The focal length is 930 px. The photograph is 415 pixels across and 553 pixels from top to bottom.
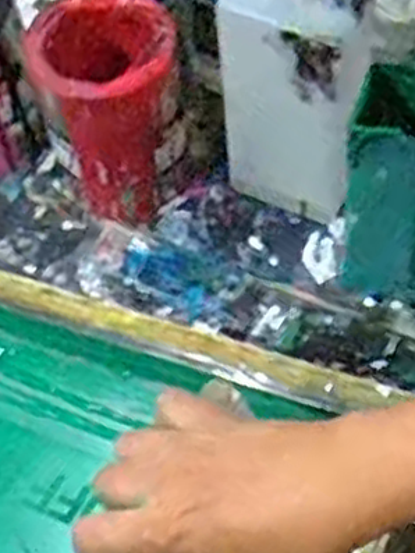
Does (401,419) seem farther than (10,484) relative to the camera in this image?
No

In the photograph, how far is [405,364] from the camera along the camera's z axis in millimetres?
728

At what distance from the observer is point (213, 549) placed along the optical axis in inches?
16.08

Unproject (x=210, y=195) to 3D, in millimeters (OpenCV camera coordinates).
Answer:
(4, -67, 804)

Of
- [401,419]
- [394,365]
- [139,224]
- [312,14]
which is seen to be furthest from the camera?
[139,224]

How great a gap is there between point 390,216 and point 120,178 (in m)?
0.22

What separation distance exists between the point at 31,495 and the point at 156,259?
0.23m

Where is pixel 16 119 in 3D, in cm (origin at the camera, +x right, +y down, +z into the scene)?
(-16.3, -13.2, 83.9)

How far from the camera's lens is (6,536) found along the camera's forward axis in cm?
63.6

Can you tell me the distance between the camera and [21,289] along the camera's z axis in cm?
70.5

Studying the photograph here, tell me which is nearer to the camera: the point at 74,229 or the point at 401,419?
the point at 401,419

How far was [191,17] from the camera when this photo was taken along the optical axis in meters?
0.79

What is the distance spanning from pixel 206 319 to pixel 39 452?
17.8 cm

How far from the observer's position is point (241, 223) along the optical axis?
31.09 inches

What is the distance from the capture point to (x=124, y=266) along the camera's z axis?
31.30 inches

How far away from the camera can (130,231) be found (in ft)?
2.64

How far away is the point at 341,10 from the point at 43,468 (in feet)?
1.21

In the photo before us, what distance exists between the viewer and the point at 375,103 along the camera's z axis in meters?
0.61

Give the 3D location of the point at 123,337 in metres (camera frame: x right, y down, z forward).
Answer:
(-0.058, 0.043, 0.649)

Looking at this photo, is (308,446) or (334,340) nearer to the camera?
(308,446)

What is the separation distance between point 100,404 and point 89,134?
198mm

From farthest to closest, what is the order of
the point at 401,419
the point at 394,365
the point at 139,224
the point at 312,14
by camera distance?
the point at 139,224 > the point at 394,365 > the point at 312,14 > the point at 401,419

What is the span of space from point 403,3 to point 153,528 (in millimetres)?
528
